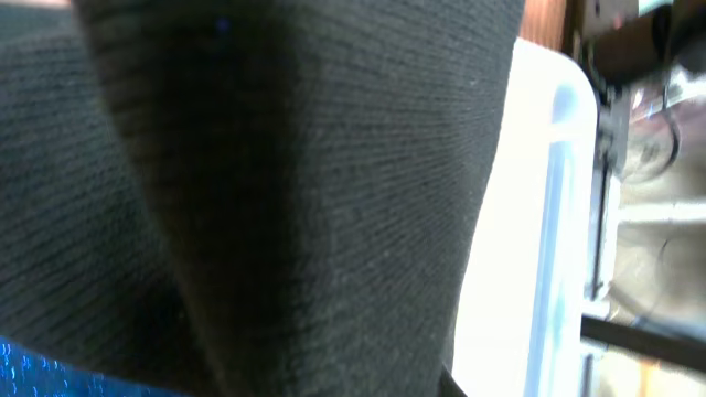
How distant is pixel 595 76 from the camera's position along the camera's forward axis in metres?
0.295

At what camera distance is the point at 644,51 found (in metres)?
0.258

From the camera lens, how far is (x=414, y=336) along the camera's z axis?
0.069m

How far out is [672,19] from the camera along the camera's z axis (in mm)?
242

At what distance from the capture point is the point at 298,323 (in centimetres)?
5.2

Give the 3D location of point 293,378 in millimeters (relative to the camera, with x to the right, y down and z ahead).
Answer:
(-9, 26, 52)

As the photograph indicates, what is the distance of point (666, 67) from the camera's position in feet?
0.820

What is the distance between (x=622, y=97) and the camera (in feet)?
0.941

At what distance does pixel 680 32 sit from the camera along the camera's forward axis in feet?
0.779

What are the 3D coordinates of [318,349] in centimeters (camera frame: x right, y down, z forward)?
(-0.5, 2.3, 5.4)

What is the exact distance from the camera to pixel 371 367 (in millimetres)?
61
